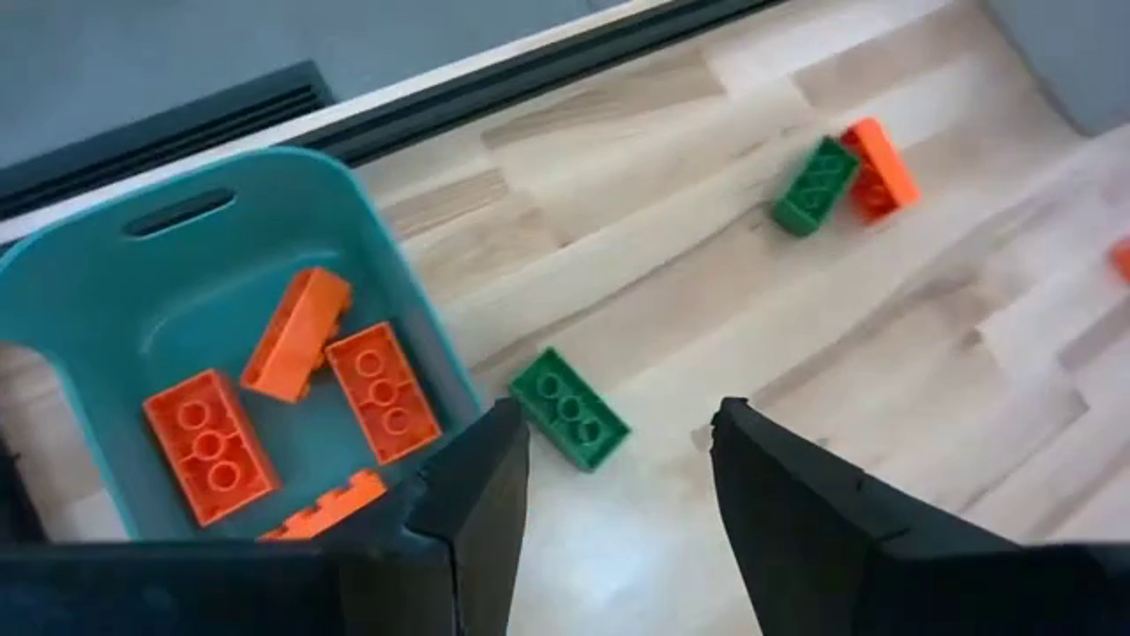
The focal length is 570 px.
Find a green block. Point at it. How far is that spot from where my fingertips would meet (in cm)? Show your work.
Where the fingertips would meet: at (622, 423), depth ≈ 11.0 cm
Green block: at (569, 408), depth ≈ 30.3 cm
Forward = object depth - fingertip depth = 30.3 - 11.0 = 19.3 cm
Right of the fingertips ≈ -1.0 cm
Down from the fingertips ≈ 2.6 cm
Distance = √(forward² + right² + down²) = √(19.3² + (-1.0)² + 2.6²) = 19.5 cm
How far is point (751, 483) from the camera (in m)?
0.086
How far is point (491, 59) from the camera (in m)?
0.352
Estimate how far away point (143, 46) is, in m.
1.165
